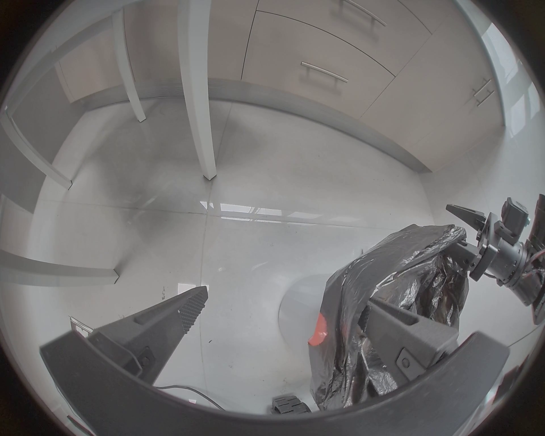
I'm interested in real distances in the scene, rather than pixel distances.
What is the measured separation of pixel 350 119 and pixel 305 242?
1.770ft

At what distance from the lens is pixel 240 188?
14.13 inches

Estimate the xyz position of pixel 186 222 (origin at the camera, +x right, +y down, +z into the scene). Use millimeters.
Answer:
(-190, 12, 298)

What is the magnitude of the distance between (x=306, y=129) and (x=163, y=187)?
1.728ft

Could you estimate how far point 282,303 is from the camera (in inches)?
11.75

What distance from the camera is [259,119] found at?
1.518ft

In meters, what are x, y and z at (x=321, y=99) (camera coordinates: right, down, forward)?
(0.171, -0.404, 0.406)

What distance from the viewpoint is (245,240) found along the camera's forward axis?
1.059ft

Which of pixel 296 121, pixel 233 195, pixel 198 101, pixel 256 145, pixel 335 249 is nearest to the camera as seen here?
pixel 198 101

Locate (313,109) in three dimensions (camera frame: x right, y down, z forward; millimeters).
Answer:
(163, -422, 489)

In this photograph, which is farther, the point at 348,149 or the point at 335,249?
the point at 348,149

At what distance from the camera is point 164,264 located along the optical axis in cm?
25.6

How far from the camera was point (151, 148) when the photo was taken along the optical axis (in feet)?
1.060

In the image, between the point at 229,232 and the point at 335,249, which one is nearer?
the point at 229,232

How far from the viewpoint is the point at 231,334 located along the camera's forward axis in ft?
0.816

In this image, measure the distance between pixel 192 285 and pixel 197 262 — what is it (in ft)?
0.165

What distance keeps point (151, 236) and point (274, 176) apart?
34.1 cm

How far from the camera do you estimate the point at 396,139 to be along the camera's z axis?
508 millimetres

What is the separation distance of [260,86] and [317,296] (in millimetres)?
653

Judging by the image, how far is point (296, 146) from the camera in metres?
0.461

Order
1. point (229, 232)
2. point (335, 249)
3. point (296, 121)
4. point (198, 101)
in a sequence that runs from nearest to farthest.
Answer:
point (198, 101), point (229, 232), point (335, 249), point (296, 121)

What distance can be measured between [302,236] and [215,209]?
0.221 meters

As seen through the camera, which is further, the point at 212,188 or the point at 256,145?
the point at 256,145
